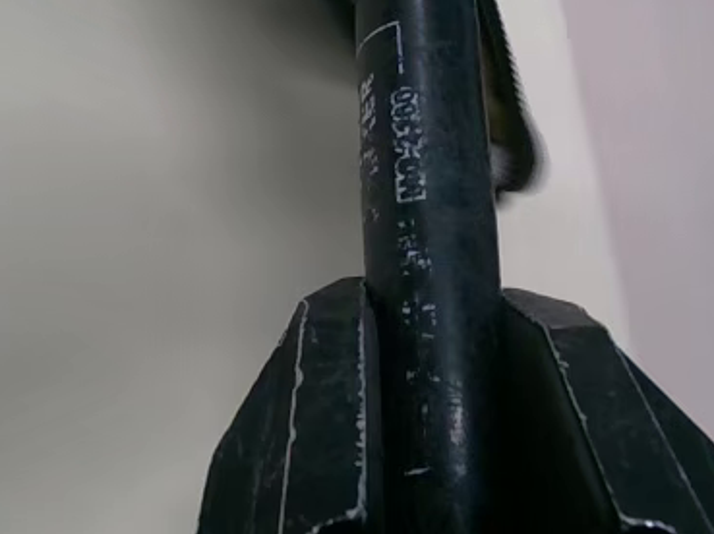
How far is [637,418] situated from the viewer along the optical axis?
0.216 feet

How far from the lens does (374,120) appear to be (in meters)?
0.100

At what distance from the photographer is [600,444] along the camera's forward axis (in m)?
0.063

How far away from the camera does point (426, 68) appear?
0.101 metres

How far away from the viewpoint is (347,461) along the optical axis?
63 millimetres

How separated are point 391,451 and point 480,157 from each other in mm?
40

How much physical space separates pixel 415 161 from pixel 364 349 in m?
0.028

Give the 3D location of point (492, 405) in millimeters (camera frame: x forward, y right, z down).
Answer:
(82, 14, 15)

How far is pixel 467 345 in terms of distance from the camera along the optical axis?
8.4 centimetres

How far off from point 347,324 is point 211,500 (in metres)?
0.025

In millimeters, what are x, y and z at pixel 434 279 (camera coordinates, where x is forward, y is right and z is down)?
(88, 9, 1)

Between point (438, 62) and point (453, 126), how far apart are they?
0.010 meters

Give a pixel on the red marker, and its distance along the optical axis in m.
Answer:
(420,227), 0.091 m

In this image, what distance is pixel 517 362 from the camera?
8.3 centimetres

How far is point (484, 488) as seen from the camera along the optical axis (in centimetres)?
7.7
